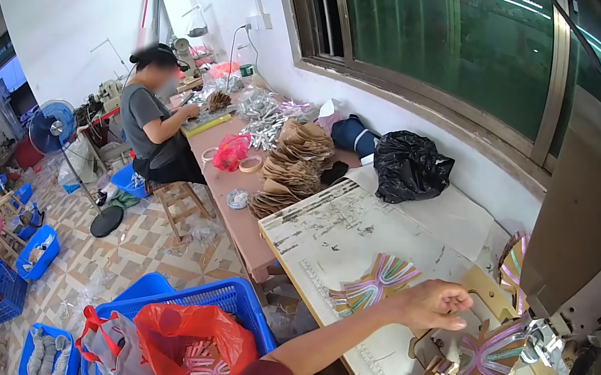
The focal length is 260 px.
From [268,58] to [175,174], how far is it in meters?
0.86

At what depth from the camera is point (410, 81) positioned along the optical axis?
0.74 meters

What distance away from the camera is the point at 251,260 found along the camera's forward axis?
2.096ft

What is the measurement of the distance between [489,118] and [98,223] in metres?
2.57

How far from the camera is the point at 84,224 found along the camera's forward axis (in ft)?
5.75

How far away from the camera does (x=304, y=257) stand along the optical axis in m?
0.53

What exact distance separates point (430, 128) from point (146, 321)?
0.93m

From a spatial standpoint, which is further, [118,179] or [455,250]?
[118,179]

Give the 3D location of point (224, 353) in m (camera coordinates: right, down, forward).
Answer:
(-0.160, 0.376, 0.478)

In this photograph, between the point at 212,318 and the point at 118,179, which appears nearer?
the point at 212,318

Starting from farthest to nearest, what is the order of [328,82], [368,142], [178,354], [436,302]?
1. [328,82]
2. [368,142]
3. [178,354]
4. [436,302]

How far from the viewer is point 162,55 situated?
3.400 feet

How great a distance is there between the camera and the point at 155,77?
3.529 ft

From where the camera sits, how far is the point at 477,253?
48.6 centimetres

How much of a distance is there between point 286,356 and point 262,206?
44.7 centimetres

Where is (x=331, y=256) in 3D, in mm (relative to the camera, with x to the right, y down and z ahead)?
(67, 144, 528)

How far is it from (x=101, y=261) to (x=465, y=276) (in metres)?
2.09

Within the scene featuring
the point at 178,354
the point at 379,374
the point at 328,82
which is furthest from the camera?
the point at 328,82

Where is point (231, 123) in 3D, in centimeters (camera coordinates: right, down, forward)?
(-35.6, -34.5, 130.4)

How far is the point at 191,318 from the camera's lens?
0.53 m

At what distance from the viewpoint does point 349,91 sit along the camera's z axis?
0.95 meters

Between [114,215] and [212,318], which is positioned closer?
[212,318]

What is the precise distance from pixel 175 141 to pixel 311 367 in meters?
1.29
